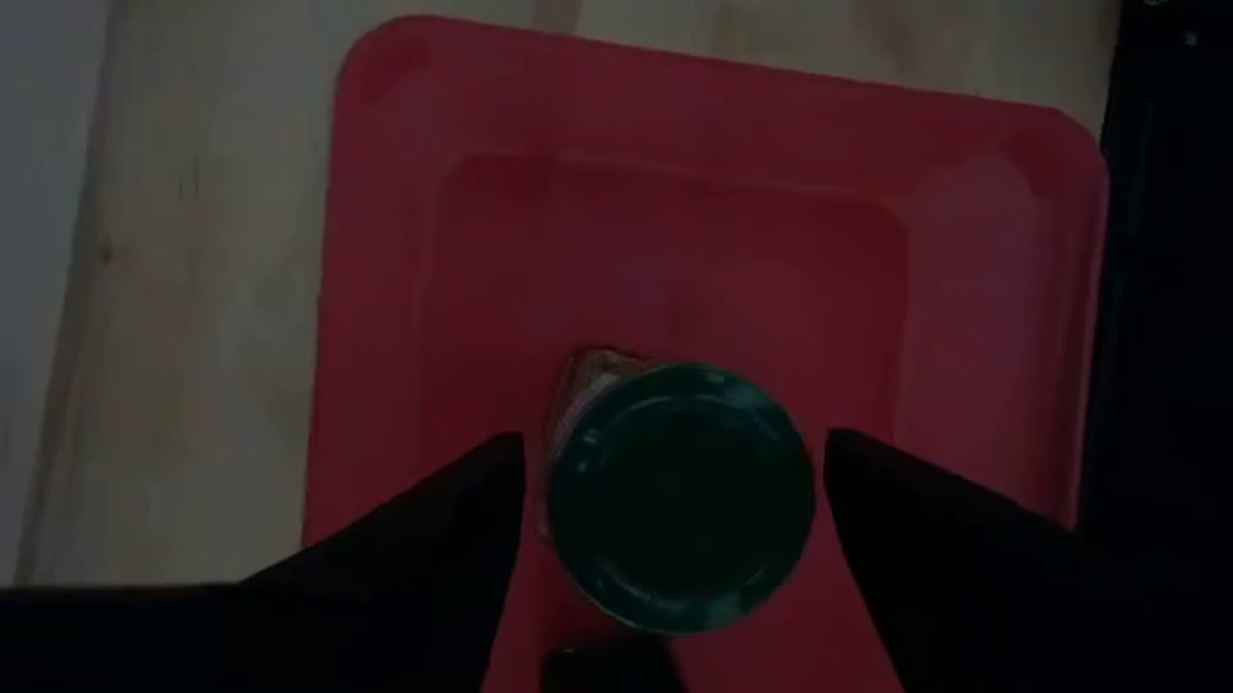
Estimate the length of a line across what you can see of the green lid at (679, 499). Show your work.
Real size ≈ 4.2 cm
Endpoints: (586, 593), (775, 404)
Size in pixels = √((775 − 586)² + (593 − 404)²) = 267 px
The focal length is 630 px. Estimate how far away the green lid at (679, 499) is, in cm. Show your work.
Distance from the camera = focal length × real size ÷ size in pixels = 630 × 4.2 ÷ 267 = 9.9 cm
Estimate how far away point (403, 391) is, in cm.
20.4
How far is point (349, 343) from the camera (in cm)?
20.2
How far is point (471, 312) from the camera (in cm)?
20.6
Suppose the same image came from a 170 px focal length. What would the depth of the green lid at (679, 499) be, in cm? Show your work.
Distance from the camera = focal length × real size ÷ size in pixels = 170 × 4.2 ÷ 267 = 2.7 cm
